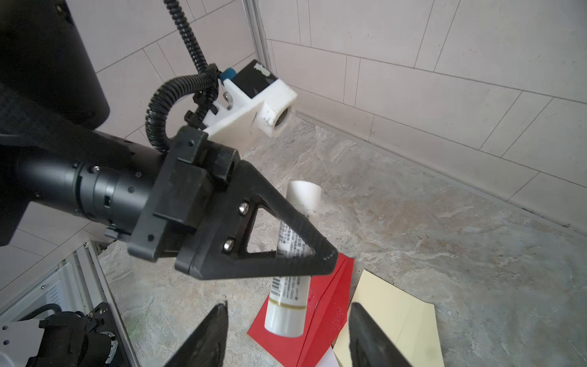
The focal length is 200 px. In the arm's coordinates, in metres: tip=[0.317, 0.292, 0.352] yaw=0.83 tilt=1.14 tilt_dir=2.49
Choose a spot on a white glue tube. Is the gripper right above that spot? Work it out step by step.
White glue tube: pixel (288, 294)
Going straight down, the gripper lands at: (291, 327)
Error right in the image: about -0.001 m
Error up in the image: about 0.016 m
Image right, in the arm's axes = (cos(yaw), sin(yaw)) = (cos(0.83), sin(0.83)) = (0.675, 0.738)
Image up, in the arm's axes = (-sin(yaw), cos(yaw)) = (-0.738, 0.675)
Move = error right * image right + error up * image up = -0.001 * (0.675, 0.738) + 0.016 * (-0.738, 0.675) = (-0.012, 0.010) m
Target = tip + move = (0.317, 0.292) + (-0.012, 0.010) = (0.305, 0.302) m
Length of the move = sqrt((-0.012)^2 + 0.010^2) = 0.016 m
Lined up (within 0.02 m)? 0.016 < 0.02, so yes
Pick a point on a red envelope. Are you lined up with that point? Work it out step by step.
Red envelope: pixel (296, 352)
Going straight down, the gripper lands at: (291, 327)
Error right in the image: about -0.035 m (measured in the arm's xy plane; from this camera angle, the point appears right of the landing spot)
Error up in the image: about 0.004 m
Image right, in the arm's axes = (cos(yaw), sin(yaw)) = (cos(0.83), sin(0.83)) = (0.675, 0.738)
Image up, in the arm's axes = (-sin(yaw), cos(yaw)) = (-0.738, 0.675)
Move = error right * image right + error up * image up = -0.035 * (0.675, 0.738) + 0.004 * (-0.738, 0.675) = (-0.027, -0.023) m
Target = tip + move = (0.317, 0.292) + (-0.027, -0.023) = (0.290, 0.269) m
Length of the move = sqrt((-0.027)^2 + (-0.023)^2) = 0.035 m
Lined up (within 0.02 m)? 0.035 >= 0.02, so no
